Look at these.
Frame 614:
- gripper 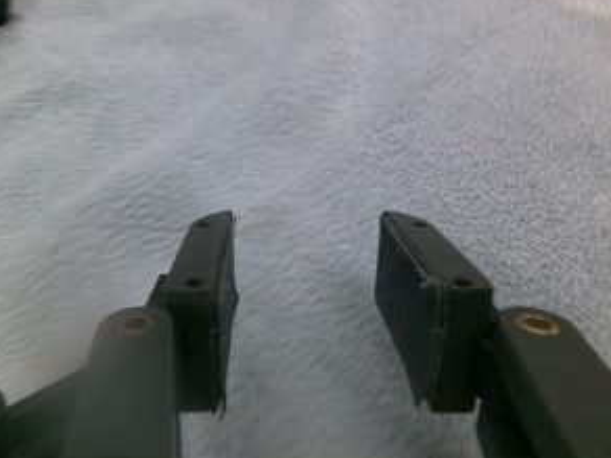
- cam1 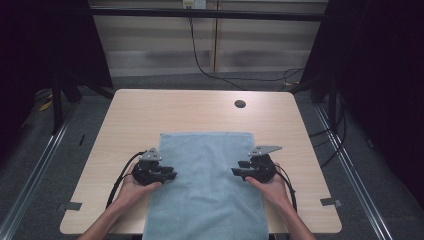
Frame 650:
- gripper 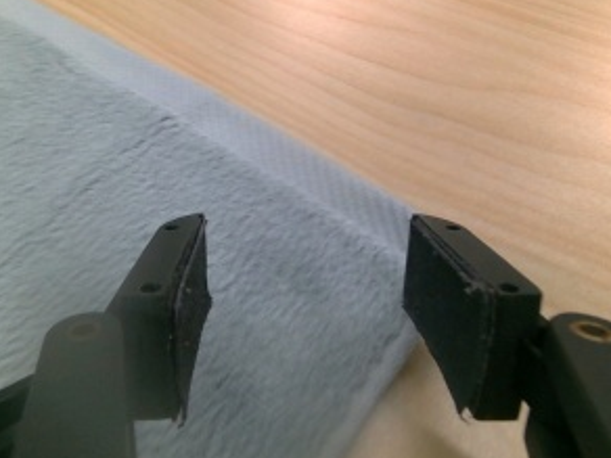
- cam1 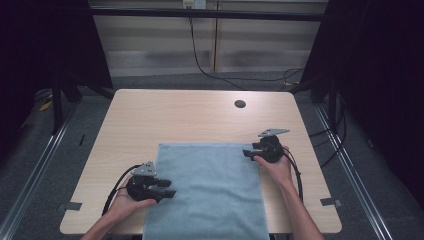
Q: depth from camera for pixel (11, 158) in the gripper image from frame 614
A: Depth: 18.5 cm.
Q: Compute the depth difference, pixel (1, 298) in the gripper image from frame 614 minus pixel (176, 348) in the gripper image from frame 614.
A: by 8.2 cm
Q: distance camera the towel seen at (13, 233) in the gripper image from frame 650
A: Close to 13.0 cm.
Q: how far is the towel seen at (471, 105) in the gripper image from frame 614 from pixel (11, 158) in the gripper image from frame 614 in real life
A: Close to 19.3 cm.
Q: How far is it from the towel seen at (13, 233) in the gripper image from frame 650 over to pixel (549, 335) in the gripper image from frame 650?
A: My estimate is 13.8 cm.
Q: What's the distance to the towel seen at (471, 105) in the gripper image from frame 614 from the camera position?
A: Its depth is about 18.3 cm.
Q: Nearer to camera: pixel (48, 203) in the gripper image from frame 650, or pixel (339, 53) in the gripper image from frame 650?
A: Pixel (48, 203) in the gripper image from frame 650 sits closer.
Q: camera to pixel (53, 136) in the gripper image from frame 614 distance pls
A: About 19.0 cm.
